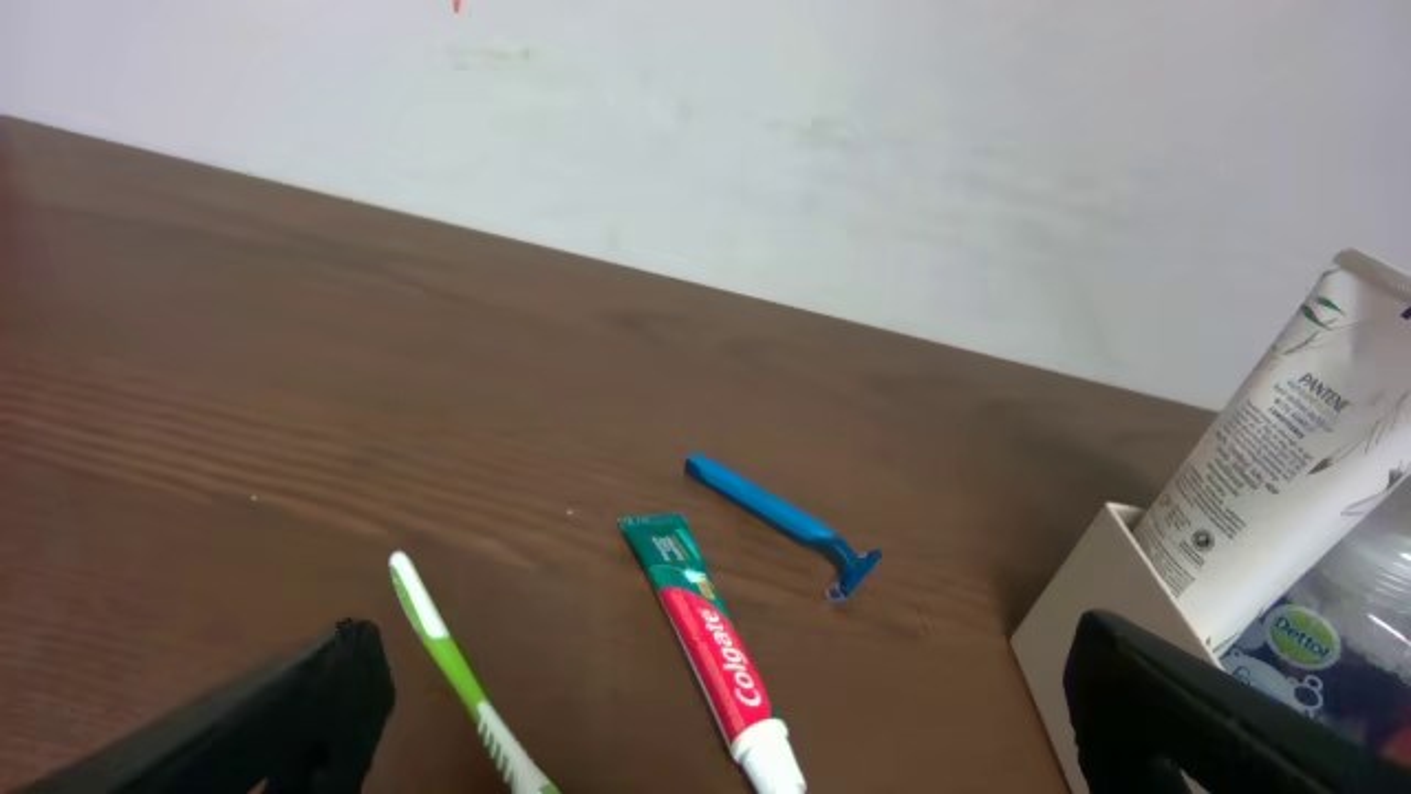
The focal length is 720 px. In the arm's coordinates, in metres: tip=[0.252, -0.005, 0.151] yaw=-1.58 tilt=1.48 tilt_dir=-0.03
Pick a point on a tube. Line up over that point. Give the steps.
Tube: pixel (1301, 459)
Spot straight below the gripper: below the image
Offset right in the image ≈ 0.206 m
Offset up in the image ≈ 0.128 m
Image right, in the arm's axes = (cos(yaw), sin(yaw)) = (cos(-1.58), sin(-1.58)) = (-0.009, -1.000)
Image up, in the arm's axes = (-sin(yaw), cos(yaw)) = (1.000, -0.009)
Move = offset right * image right + offset up * image up = 0.206 * (-0.009, -1.000) + 0.128 * (1.000, -0.009) = (0.126, -0.207) m
Target = tip + move = (0.252, -0.005) + (0.126, -0.207) = (0.378, -0.212) m
Length of the move = sqrt(0.126^2 + (-0.207)^2) = 0.242 m
Lined up before the move (within 0.02 m)? 0.242 >= 0.02, so no
